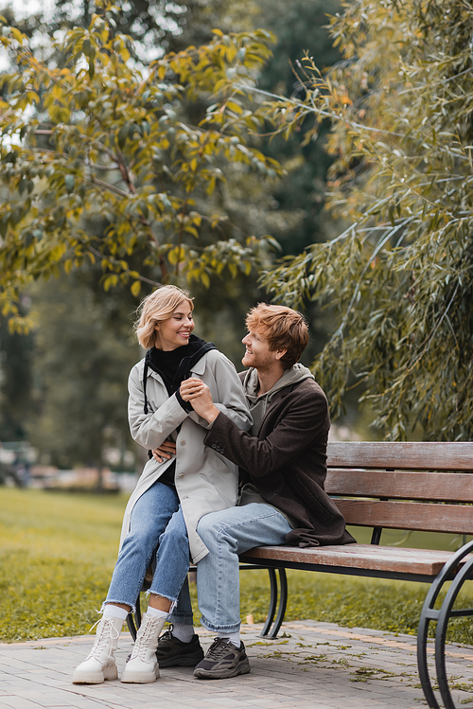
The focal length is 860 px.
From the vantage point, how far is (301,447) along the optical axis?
4066 mm

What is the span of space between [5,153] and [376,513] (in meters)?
3.96

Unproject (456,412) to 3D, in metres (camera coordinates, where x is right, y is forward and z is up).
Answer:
(1.48, 5.77, -0.39)

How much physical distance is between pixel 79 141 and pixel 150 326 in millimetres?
2932

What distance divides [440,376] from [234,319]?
1134cm

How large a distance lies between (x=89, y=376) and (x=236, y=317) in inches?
544

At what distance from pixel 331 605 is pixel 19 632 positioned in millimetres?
2494

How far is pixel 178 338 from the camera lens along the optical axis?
434 centimetres

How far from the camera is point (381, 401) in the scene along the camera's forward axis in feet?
19.9

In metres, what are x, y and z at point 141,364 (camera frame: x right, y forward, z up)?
(-0.49, 4.46, -0.05)

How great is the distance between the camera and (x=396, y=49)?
7.11m

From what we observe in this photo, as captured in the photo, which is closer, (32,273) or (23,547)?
(32,273)

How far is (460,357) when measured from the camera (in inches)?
226

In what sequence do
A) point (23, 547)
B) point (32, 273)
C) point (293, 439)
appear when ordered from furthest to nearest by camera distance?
point (23, 547) > point (32, 273) > point (293, 439)

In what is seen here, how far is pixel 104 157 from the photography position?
508 inches

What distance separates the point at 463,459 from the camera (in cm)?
400

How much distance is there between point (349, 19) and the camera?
22.3 feet

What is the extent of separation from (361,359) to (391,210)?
136 cm

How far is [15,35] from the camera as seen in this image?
613cm

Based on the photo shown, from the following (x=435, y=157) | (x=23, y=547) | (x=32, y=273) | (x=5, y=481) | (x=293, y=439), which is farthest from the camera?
(x=5, y=481)

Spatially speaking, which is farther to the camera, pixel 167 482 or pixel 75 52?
pixel 75 52

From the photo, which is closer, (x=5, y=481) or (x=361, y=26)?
(x=361, y=26)

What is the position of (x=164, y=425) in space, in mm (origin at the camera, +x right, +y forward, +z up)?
(-348, 4133, -341)
